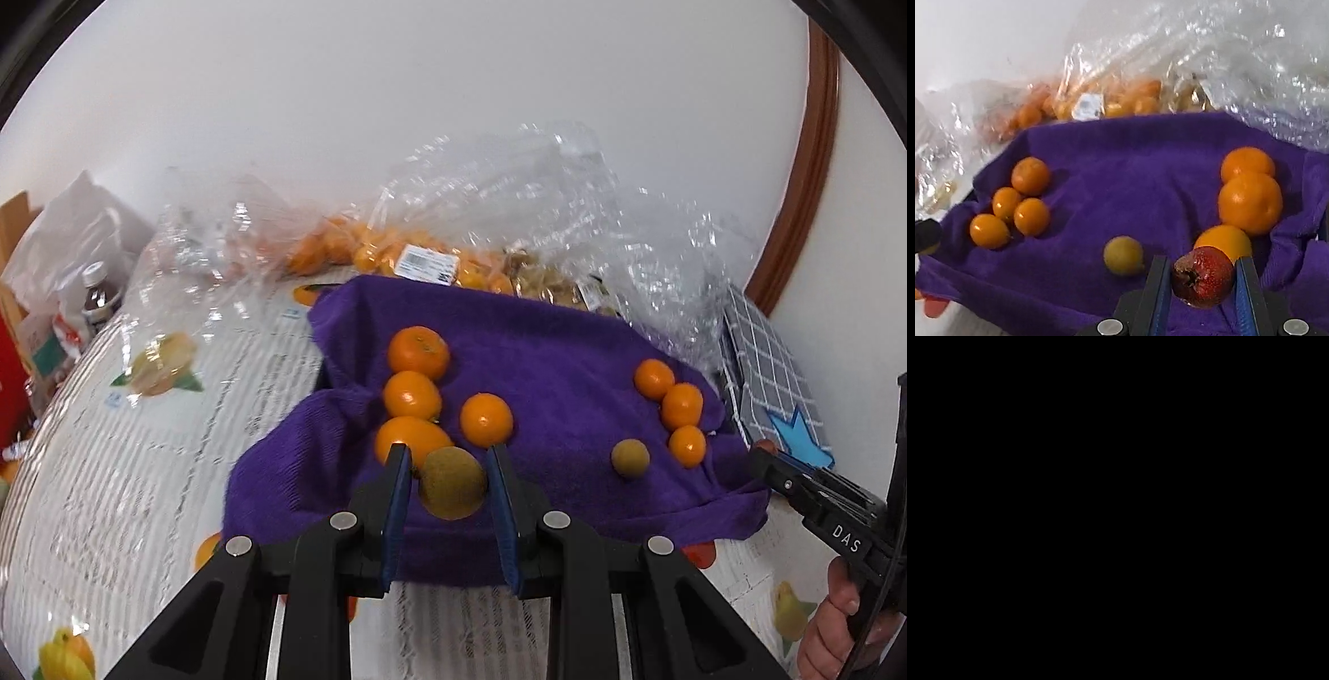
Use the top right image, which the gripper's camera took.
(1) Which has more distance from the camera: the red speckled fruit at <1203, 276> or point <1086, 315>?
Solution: point <1086, 315>
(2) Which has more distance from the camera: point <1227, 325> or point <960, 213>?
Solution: point <960, 213>
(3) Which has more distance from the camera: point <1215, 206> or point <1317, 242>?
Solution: point <1215, 206>
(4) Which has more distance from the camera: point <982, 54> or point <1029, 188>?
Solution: point <982, 54>
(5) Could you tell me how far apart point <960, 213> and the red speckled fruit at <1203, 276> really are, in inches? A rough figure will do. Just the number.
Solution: 11
